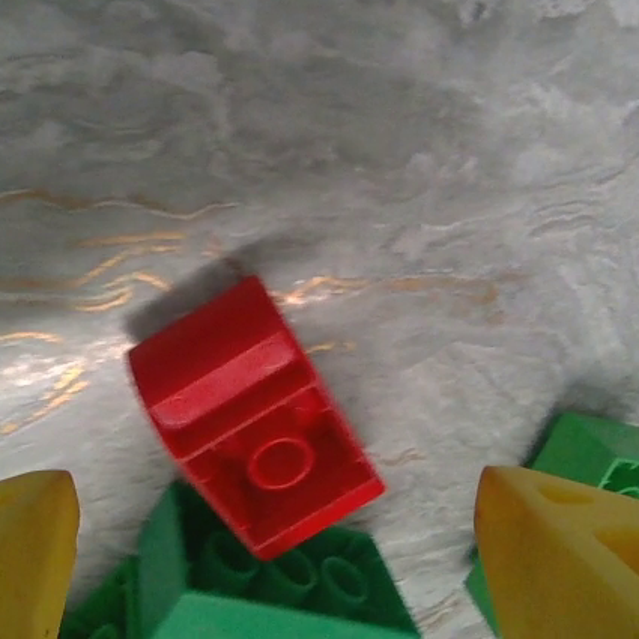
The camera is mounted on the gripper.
After mirroring the image horizontally, which of the two has the smaller x coordinate, the red lego at (239, 406) or the green brick at (105, 615)?
Answer: the red lego
If the green brick at (105, 615) started tipping sideways toward the red lego at (239, 406), which side of the green brick at (105, 615), right or left as the camera sees it, would need a brace?
Answer: right
If a banner gradually covered the image from the bottom up, which of the red lego at (239, 406) or the green brick at (105, 615) would be hidden first?
Answer: the green brick
